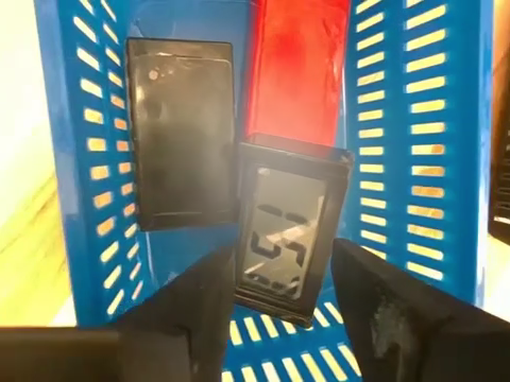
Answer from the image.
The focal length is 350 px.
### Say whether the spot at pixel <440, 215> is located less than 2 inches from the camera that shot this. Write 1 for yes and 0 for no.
0

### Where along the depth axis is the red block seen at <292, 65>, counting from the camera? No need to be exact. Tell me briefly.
Around 4 inches.

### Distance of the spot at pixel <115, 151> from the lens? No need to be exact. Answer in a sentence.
The depth is 4 inches.

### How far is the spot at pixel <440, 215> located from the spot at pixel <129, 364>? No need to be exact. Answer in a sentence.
I get 4 inches.

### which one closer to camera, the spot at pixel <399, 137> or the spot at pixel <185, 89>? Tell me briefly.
the spot at pixel <185, 89>

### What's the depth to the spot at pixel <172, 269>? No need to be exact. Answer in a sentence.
The spot at pixel <172, 269> sits about 5 inches away.

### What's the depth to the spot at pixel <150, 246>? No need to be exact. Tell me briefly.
About 5 inches.

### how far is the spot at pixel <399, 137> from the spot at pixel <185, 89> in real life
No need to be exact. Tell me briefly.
Around 3 inches, point to point.

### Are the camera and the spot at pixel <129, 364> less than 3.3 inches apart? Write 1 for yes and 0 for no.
1

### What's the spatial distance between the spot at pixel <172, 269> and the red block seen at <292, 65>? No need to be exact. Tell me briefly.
Around 3 inches.

